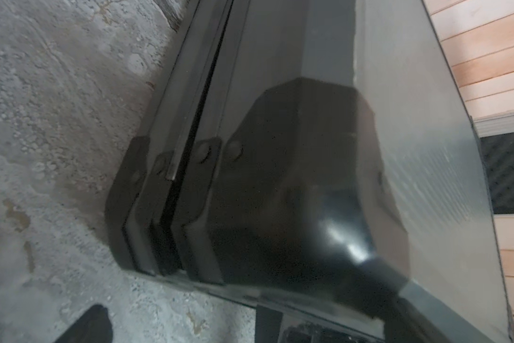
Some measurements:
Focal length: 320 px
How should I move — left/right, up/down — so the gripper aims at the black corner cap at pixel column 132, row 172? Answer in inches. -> left by 1.8 inches; up by 0.8 inches
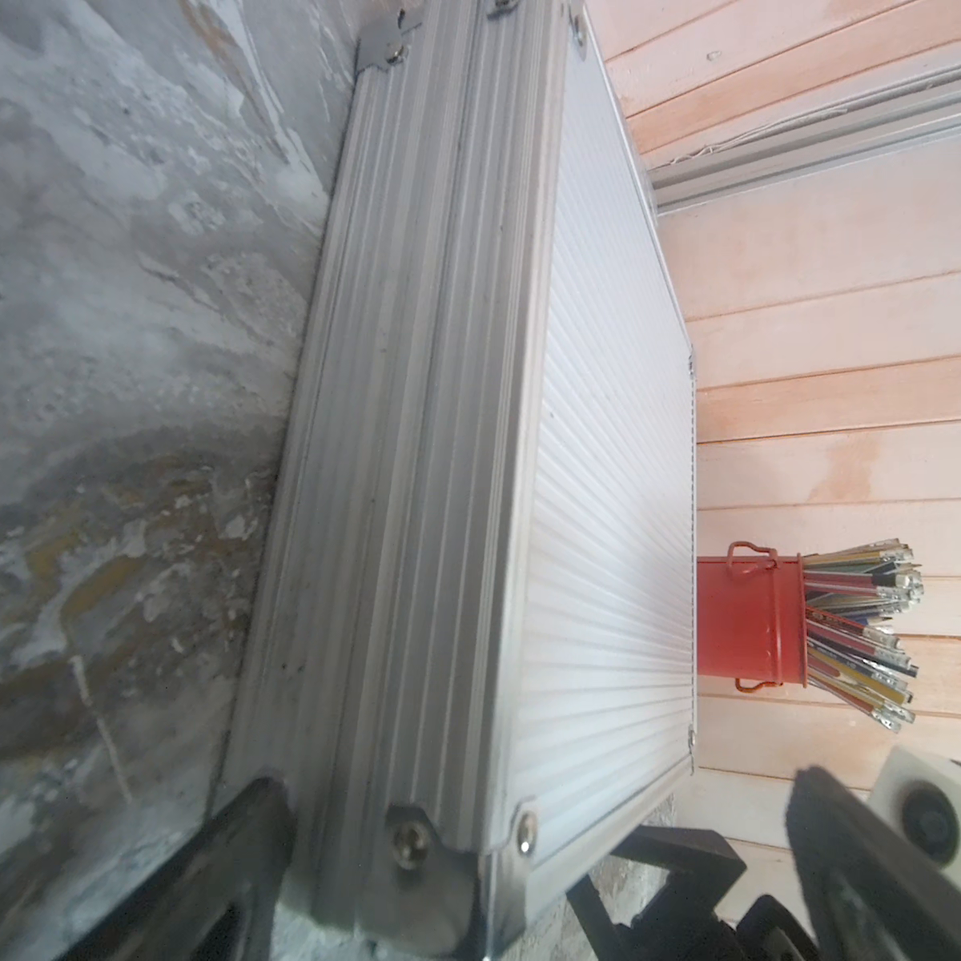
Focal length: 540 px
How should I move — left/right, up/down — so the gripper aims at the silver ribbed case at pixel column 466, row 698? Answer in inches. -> left by 0.5 inches; up by 0.7 inches
